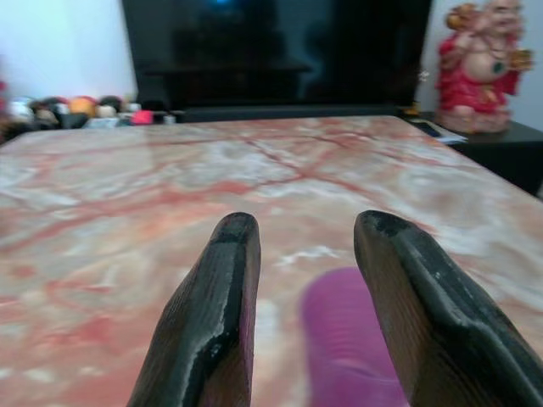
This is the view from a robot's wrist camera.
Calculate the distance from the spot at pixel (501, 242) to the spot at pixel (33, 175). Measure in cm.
About 64.8 cm.
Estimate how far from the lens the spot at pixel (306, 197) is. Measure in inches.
17.9 in, roughly.
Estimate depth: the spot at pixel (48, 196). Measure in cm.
That's 47.3 cm.
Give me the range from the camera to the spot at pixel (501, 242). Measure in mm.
Depth: 362 mm.
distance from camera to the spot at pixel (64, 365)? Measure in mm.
Around 242 mm.
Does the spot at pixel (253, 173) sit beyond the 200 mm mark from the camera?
Yes
